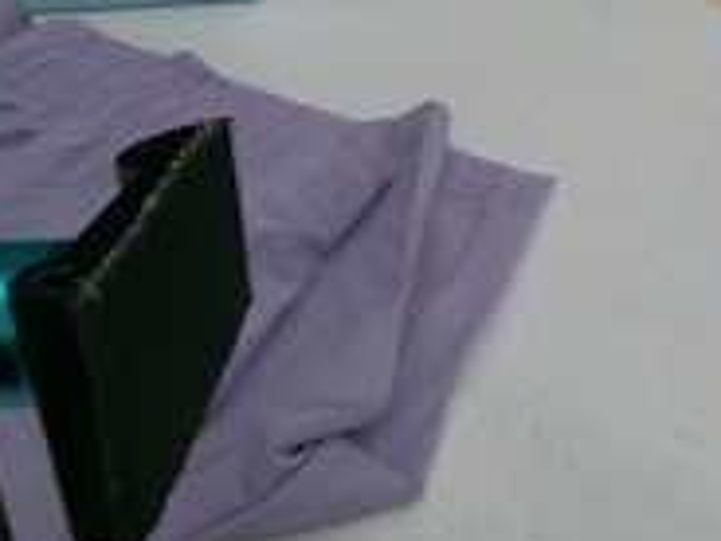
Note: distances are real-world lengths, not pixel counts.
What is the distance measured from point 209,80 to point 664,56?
0.189m

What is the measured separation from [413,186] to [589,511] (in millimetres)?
115

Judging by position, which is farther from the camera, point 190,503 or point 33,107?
point 33,107

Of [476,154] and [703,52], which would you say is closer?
[476,154]

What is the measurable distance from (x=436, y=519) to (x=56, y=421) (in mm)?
140

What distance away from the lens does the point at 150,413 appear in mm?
88

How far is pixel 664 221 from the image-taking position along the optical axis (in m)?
0.274

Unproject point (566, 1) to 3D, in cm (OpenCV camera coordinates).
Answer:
(9.7, -12.6, 38.6)

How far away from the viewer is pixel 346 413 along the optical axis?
20.6 cm

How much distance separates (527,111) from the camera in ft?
1.059

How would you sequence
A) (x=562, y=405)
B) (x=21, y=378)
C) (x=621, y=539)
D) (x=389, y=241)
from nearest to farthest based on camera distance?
(x=21, y=378) < (x=621, y=539) < (x=562, y=405) < (x=389, y=241)

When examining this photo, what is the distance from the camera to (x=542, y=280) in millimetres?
259

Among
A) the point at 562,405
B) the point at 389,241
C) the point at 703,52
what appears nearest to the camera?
the point at 562,405

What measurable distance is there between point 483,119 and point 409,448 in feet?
0.492

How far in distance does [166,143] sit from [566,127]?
23.8 cm

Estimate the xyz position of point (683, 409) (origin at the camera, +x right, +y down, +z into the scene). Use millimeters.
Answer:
(86, 37, 221)

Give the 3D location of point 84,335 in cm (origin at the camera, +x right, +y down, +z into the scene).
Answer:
(-2.3, 0.5, 7.6)

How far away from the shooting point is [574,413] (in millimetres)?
223

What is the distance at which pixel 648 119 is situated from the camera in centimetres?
31.7

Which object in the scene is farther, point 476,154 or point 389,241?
point 476,154

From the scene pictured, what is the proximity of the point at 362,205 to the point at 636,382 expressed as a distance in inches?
3.92

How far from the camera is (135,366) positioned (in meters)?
0.084

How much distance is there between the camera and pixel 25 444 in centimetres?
21.0
